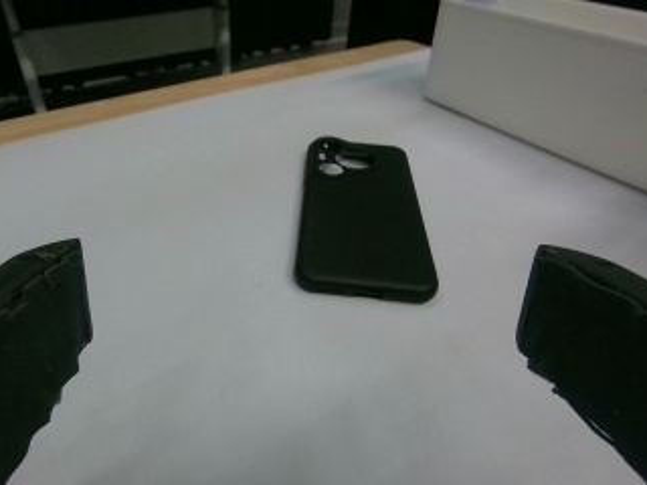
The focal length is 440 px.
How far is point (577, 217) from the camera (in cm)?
30.0
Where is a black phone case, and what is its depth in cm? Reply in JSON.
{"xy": [364, 257], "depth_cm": 24.7}
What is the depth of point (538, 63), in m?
0.346
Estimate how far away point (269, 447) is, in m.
0.174
